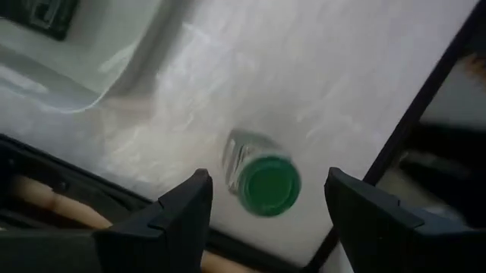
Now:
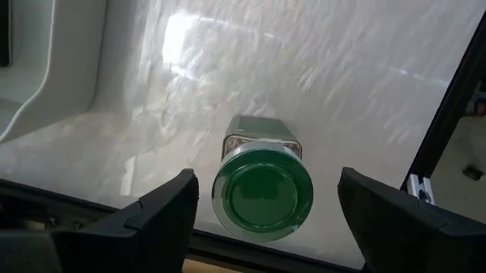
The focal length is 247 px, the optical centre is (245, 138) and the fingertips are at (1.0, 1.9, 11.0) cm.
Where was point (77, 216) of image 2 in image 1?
[87, 184]
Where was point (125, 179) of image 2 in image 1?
[134, 162]
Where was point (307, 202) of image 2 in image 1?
[296, 192]
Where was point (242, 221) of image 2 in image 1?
[255, 201]
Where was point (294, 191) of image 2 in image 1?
[289, 184]
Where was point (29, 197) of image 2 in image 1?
[47, 162]
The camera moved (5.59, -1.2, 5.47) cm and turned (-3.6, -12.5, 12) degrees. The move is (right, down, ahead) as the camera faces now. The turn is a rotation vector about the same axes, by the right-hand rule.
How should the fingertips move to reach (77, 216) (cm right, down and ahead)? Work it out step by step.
Same point in image 1: (87, 184)
Lens distortion: small
Without the rotation = (87, 184) rotated by (3.6, 12.5, -12) degrees = (165, 187)
Shift in x = 165 − 77 = 88 px
Pixels from centre = 165 − 245 = -80 px
Depth = (focal length × move right − pixels from centre × move ahead) / shift = (247 × 5.59 − (-80) × 5.47) / 88 = (1380.73 − (-437.6)) / 88 = 1818.33 / 88 = 20.7 cm
Right of the camera = (x − centre x) × depth / focal length = (77 − 245) × 20.7 / 247 = -14.1 cm
Down from the camera = (y − centre y) × depth / focal length = (216 − 138) × 20.7 / 247 = 6.5 cm
From the fingertips = (right, down, depth) − fingertips = (-14.1, 6.5, 20.7) − (1.0, 1.9, 11.0) = (-15.1, 4.6, 9.7) cm
Would the fingertips close on that exact spot? no
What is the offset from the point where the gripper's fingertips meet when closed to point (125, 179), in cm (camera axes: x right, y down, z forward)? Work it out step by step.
Same point in image 1: (134, 162)
Lens distortion: small
Without the rotation = (134, 162) rotated by (3.6, 12.5, -12) degrees = (199, 161)
Shift in x = 199 − 125 = 74 px
Pixels from centre = 199 − 245 = -46 px
Depth = (focal length × move right − pixels from centre × move ahead) / shift = (247 × 5.59 − (-46) × 5.47) / 74 = (1380.73 − (-251.62)) / 74 = 1632.35 / 74 = 22.1 cm
Right of the camera = (x − centre x) × depth / focal length = (125 − 245) × 22.1 / 247 = -10.7 cm
Down from the camera = (y − centre y) × depth / focal length = (179 − 138) × 22.1 / 247 = 3.7 cm
From the fingertips = (right, down, depth) − fingertips = (-10.7, 3.7, 22.1) − (1.0, 1.9, 11.0) = (-11.7, 1.8, 11.1) cm
Would the fingertips close on that exact spot? no
